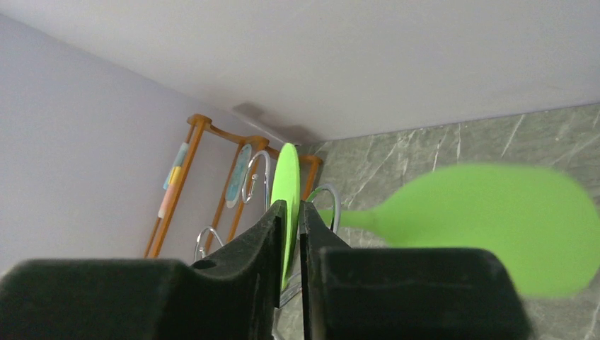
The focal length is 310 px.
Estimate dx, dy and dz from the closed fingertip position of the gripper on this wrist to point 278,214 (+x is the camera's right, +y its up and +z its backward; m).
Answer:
(-0.005, 0.000, 0.023)

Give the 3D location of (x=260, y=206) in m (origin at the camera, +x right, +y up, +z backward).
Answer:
(-0.130, -0.108, -0.875)

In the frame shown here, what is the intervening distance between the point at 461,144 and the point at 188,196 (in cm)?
63.3

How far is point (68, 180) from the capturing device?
65.6 centimetres

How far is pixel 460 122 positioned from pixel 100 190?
0.75m

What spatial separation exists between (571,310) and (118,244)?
80.9cm

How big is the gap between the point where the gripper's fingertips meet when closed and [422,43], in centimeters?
29.9

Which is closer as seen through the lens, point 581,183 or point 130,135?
point 581,183

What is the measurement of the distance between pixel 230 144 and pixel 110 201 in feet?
1.03

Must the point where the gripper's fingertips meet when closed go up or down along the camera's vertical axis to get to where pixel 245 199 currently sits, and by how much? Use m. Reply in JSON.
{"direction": "down", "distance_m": 0.052}

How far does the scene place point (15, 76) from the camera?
0.61m

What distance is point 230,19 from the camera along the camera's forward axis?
1.378ft

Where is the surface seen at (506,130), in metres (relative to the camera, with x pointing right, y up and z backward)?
(0.286, 0.054, -0.433)

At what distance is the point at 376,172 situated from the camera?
61.3 centimetres

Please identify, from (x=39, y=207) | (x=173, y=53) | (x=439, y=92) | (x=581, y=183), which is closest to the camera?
(x=581, y=183)

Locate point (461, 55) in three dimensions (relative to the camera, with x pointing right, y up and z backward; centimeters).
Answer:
(18.3, 13.2, -35.7)

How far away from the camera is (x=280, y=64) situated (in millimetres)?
503

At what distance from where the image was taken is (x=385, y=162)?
601 millimetres

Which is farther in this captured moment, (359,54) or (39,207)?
(39,207)

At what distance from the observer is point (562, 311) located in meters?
0.32

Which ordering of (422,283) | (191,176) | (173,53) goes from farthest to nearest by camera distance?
(191,176) → (173,53) → (422,283)

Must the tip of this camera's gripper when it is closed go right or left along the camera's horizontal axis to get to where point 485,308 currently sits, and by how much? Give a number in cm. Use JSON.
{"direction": "right", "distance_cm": 2.4}

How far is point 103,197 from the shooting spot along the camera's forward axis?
0.69 metres

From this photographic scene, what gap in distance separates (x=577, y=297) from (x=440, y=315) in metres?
0.41

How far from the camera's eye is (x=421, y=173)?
525 mm

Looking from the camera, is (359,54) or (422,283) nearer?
(422,283)

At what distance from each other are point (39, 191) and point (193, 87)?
386 millimetres
